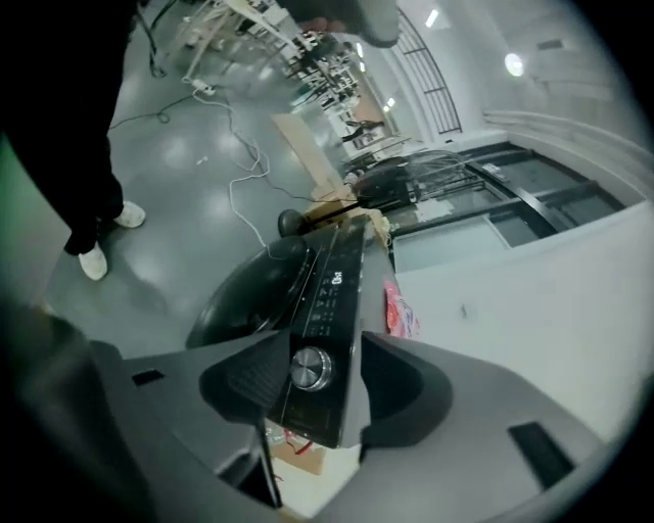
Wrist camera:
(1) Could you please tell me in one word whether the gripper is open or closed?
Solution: Open
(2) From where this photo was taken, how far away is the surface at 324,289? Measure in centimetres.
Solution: 31.7 centimetres.
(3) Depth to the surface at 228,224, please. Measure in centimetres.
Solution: 87.5 centimetres.
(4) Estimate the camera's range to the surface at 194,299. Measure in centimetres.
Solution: 63.7 centimetres.
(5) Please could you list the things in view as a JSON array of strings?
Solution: ["gripper jaws", "appliance with black control panel", "silver knob", "lit display", "person's legs in dark trousers", "white shoes", "white cable", "grey floor", "black metal frame", "pink item", "white wall", "ceiling lights"]
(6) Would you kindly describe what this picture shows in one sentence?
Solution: A gripper's two dark jaws are on either side of a black appliance control panel with a silver knob and lit symbols, in a room with a shiny grey floor where a person in dark trousers and white shoes stands nearby.
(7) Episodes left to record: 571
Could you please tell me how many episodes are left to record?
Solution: There are 571 episodes left to record.
